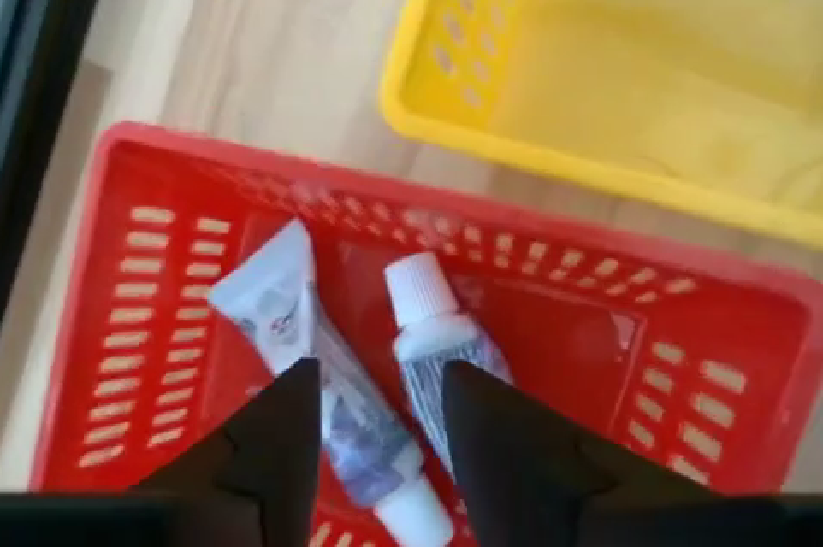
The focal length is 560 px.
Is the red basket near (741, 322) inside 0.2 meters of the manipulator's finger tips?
yes
